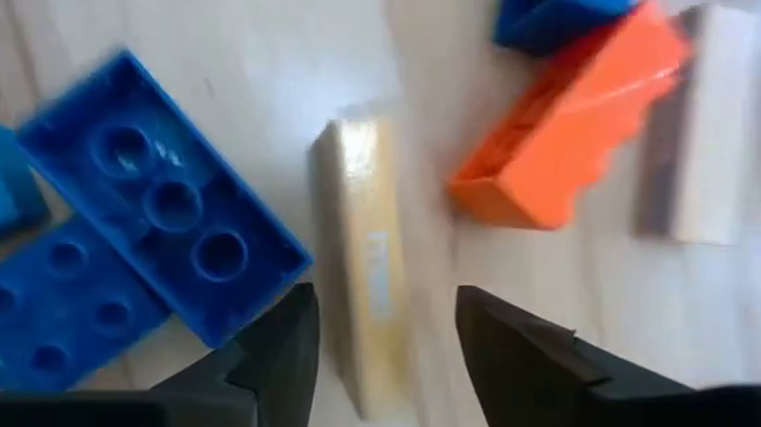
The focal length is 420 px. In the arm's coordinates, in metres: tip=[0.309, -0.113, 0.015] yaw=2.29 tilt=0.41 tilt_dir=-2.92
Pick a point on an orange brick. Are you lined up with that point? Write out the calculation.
Orange brick: pixel (569, 112)
Going straight down, the gripper lands at: (394, 302)
Gap right in the image ~ 0.044 m
Gap up in the image ~ 0.048 m
Image right, in the arm's axes = (cos(yaw), sin(yaw)) = (cos(2.29), sin(2.29)) = (-0.659, 0.752)
Image up, in the arm's axes = (-sin(yaw), cos(yaw)) = (-0.752, -0.659)
Move = gap right * image right + gap up * image up = 0.044 * (-0.659, 0.752) + 0.048 * (-0.752, -0.659) = (-0.065, 0.001) m
New position = tip + move = (0.309, -0.113) + (-0.065, 0.001) = (0.244, -0.112) m
Distance to move = sqrt((-0.065)**2 + 0.001**2) = 0.065 m
Lined up (within 0.02 m)? 0.065 >= 0.02, so no
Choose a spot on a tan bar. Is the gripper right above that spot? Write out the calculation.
Tan bar: pixel (366, 266)
Going straight down, the gripper lands at: (394, 302)
Gap right in the image ~ -0.008 m
Gap up in the image ~ 0.009 m
Image right, in the arm's axes = (cos(yaw), sin(yaw)) = (cos(2.29), sin(2.29)) = (-0.659, 0.752)
Image up, in the arm's axes = (-sin(yaw), cos(yaw)) = (-0.752, -0.659)
Move = gap right * image right + gap up * image up = -0.008 * (-0.659, 0.752) + 0.009 * (-0.752, -0.659) = (-0.001, -0.012) m
New position = tip + move = (0.309, -0.113) + (-0.001, -0.012) = (0.308, -0.125) m
Distance to move = sqrt((-0.001)**2 + (-0.012)**2) = 0.012 m
Lined up (within 0.02 m)? 0.012 < 0.02, so yes
